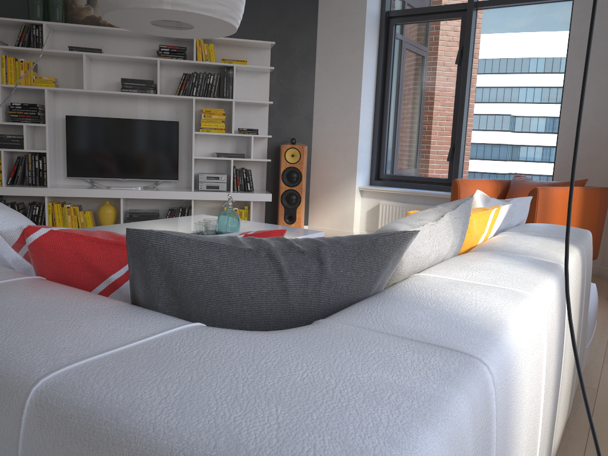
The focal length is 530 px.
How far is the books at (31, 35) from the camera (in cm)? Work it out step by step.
Opposite edges: (31, 24), (31, 47)
Real size ≈ 21.7 cm
Size in pixels = 47 − 24 = 23 px
Depth = focal length × real size / size in pixels = 530 × 21.7 / 23 = 500.0 cm
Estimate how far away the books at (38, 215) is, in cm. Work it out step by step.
Opposite edges: (41, 202), (38, 225)
Real size ≈ 22.6 cm
Size in pixels = √((41 − 38)² + (225 − 202)²) = 23 px
Depth = focal length × real size / size in pixels = 530 × 22.6 / 23 = 520.8 cm
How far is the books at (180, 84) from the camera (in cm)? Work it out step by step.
Opposite edges: (185, 73), (177, 95)
Real size ≈ 24.1 cm
Size in pixels = √((185 − 177)² + (95 − 73)²) = 23 px
Depth = focal length × real size / size in pixels = 530 × 24.1 / 23 = 555.3 cm
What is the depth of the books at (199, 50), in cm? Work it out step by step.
Opposite edges: (198, 38), (200, 61)
Real size ≈ 23.1 cm
Size in pixels = √((200 − 198)² + (61 − 38)²) = 23 px
Depth = focal length × real size / size in pixels = 530 × 23.1 / 23 = 532.3 cm
